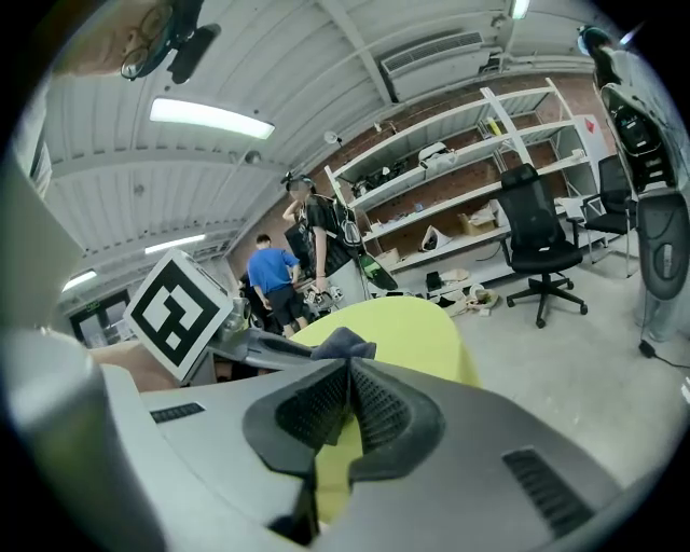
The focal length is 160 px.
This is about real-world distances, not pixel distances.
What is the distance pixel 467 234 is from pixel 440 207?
50.7cm

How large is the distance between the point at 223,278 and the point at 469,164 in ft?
21.82

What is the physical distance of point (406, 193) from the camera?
2132 mm

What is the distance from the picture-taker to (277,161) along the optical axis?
2.42 metres

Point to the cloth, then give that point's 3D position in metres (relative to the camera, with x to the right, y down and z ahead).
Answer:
(343, 346), at (-0.007, 0.076, 0.176)

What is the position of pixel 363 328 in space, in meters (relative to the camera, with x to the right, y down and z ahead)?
(0.045, 0.152, 0.496)

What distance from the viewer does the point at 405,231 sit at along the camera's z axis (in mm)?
2273

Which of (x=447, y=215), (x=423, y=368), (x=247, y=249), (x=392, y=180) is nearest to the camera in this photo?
(x=423, y=368)

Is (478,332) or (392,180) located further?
(392,180)

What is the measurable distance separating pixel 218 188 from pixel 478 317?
4.14 metres

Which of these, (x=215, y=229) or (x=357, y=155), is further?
(x=215, y=229)

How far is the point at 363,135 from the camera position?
207.1 centimetres

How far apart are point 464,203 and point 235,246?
5.57 metres

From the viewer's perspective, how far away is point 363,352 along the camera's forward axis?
0.590 ft

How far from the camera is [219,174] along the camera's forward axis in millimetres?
1935

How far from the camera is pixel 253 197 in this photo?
3.15m

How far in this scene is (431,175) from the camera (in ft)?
5.71

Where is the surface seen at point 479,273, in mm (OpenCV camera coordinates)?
(1489, -72, 1591)
